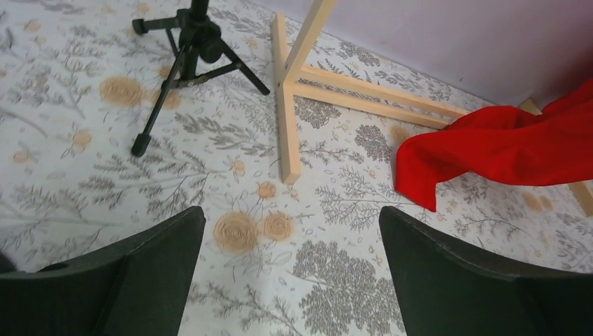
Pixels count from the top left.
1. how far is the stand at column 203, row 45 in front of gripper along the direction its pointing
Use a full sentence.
Depth-wise, along the approach, the stand at column 203, row 45 lies in front of the fingers by 6.7 inches.
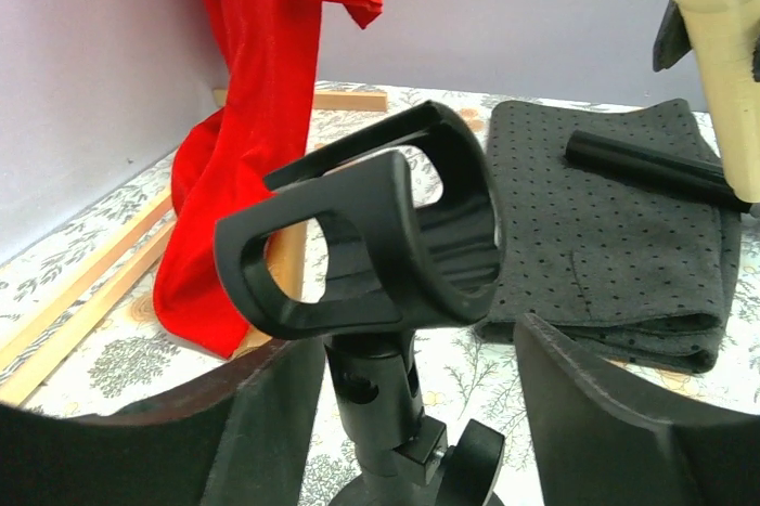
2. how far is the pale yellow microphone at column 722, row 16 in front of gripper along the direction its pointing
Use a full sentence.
Depth-wise, along the approach, the pale yellow microphone at column 722, row 16 lies in front of the fingers by 4.2 inches.
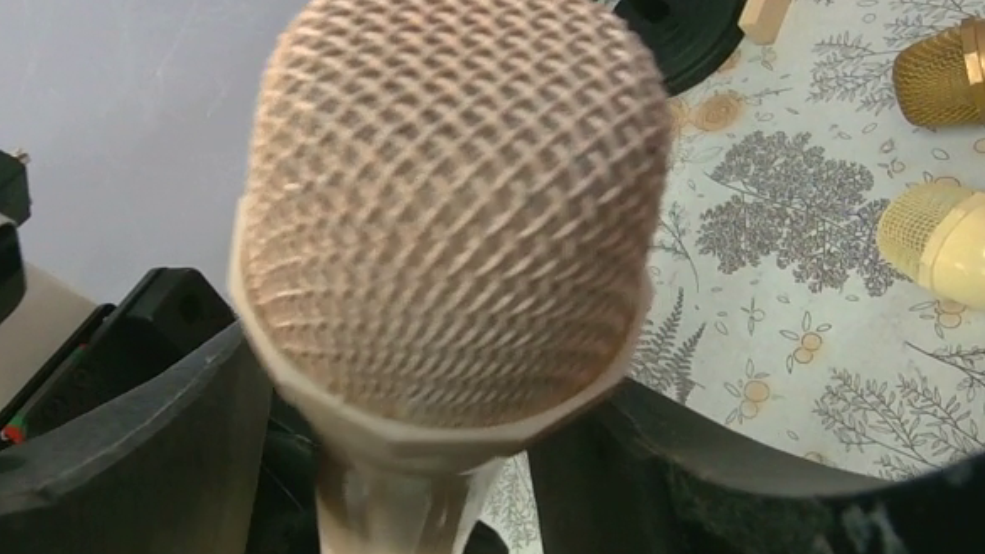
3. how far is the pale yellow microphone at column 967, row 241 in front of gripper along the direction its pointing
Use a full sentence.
Depth-wise, along the approach, the pale yellow microphone at column 967, row 241 lies in front of the fingers by 4.0 inches.
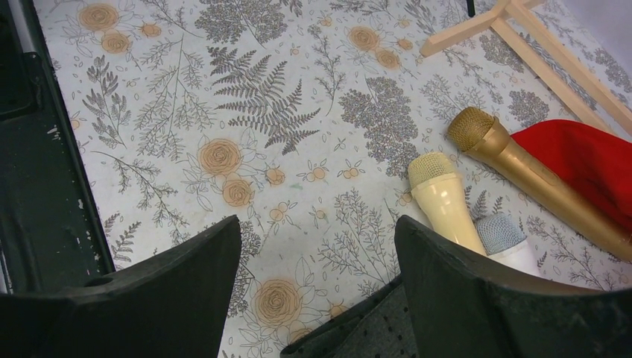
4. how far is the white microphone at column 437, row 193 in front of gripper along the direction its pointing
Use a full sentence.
Depth-wise, along the approach, the white microphone at column 437, row 193 lies in front of the fingers by 3.9 inches.
